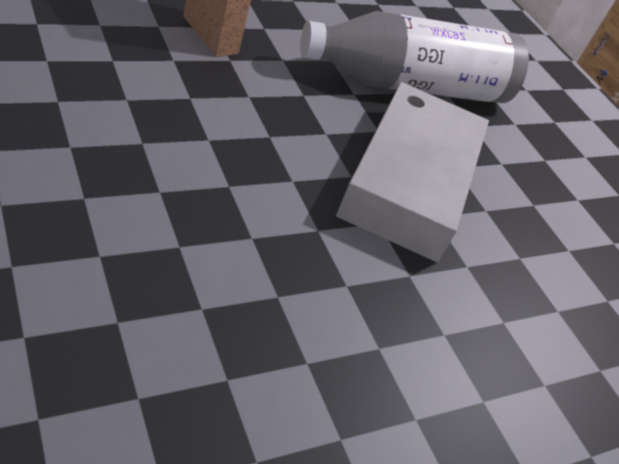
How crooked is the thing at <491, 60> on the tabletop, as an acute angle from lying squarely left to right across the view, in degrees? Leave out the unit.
10

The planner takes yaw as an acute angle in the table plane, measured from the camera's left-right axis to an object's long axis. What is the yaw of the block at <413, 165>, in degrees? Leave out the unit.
70

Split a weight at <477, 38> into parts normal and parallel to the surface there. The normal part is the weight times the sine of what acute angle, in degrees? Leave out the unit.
73

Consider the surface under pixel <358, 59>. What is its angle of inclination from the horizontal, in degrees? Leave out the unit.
87

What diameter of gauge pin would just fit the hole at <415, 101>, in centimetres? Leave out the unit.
1.5

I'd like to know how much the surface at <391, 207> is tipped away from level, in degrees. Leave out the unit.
89

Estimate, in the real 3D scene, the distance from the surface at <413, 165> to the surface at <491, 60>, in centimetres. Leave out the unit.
16.3

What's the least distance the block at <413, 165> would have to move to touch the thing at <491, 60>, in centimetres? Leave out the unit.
1.4

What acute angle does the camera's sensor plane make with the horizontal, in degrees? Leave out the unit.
46

